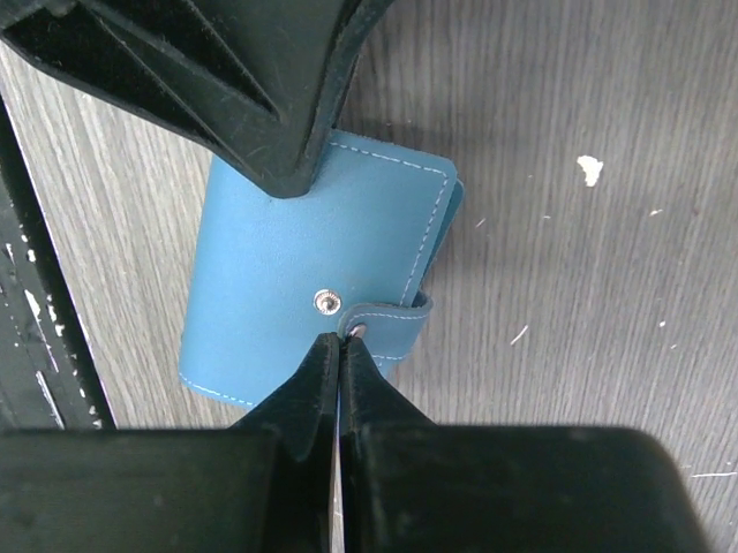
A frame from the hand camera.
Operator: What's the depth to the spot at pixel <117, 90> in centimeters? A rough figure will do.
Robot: 10 cm
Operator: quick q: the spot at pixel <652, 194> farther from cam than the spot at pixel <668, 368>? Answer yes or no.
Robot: No
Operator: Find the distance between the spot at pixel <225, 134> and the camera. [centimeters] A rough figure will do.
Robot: 12 cm
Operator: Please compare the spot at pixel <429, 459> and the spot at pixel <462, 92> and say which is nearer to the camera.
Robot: The spot at pixel <429, 459>
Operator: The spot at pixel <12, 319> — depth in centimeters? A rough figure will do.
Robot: 20 cm
